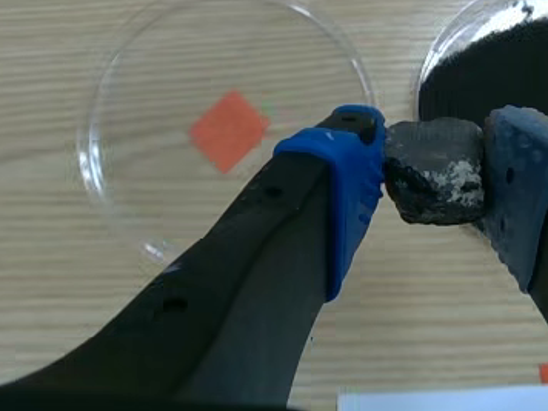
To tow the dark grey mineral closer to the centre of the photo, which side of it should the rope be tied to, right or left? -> Left.
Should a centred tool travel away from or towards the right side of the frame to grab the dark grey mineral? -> Towards.
